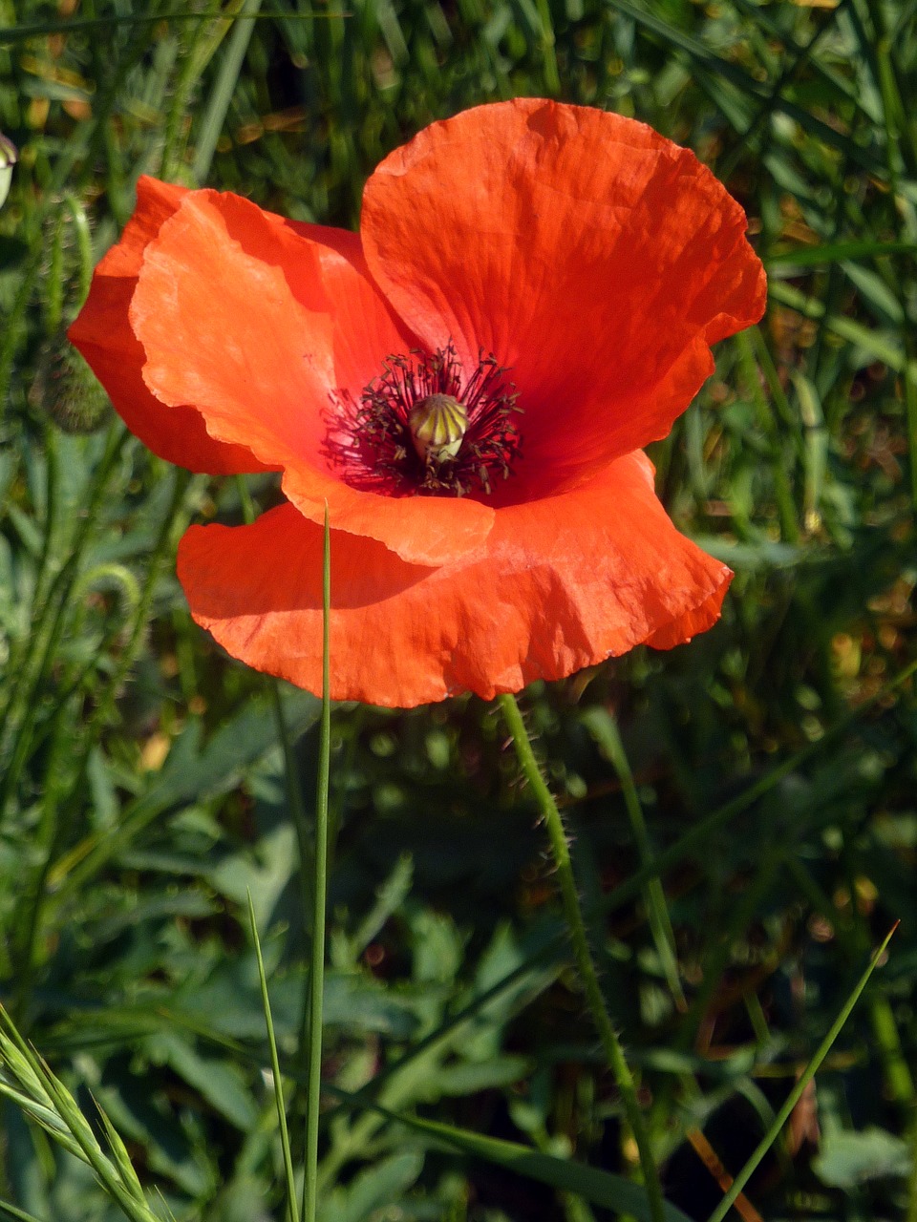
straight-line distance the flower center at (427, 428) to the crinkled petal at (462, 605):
36 mm
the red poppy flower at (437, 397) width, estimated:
65 mm
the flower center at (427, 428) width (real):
23 mm
